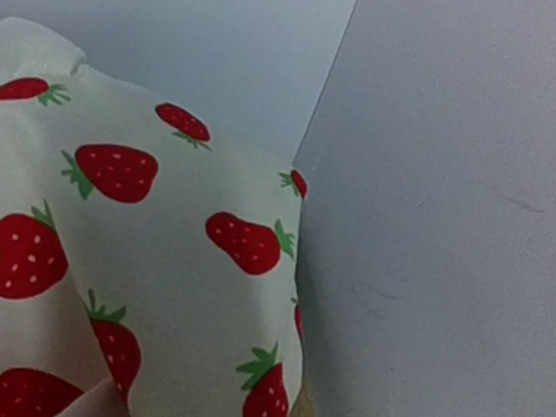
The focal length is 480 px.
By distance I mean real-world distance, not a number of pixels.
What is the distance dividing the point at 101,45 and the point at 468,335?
14.37 inches

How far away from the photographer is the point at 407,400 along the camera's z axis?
338 millimetres

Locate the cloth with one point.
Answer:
(82,267)

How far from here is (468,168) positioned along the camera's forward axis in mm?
292

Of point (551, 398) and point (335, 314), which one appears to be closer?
point (551, 398)

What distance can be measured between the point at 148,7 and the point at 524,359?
37.3 cm

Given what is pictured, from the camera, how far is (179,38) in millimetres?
393

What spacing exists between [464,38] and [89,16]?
0.292m

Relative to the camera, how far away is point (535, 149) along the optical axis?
238 millimetres

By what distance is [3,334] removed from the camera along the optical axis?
0.120 meters

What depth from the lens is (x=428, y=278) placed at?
1.079 ft

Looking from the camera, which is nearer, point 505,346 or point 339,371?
point 505,346

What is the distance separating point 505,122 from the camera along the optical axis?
0.852 ft

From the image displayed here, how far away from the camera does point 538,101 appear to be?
0.235 meters

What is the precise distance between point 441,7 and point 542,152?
0.139 m

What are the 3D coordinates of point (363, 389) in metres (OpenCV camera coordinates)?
(0.077, 0.160, 0.401)

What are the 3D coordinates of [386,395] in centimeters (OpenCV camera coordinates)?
(9.0, 15.2, 36.6)

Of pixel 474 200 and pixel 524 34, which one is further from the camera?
pixel 474 200
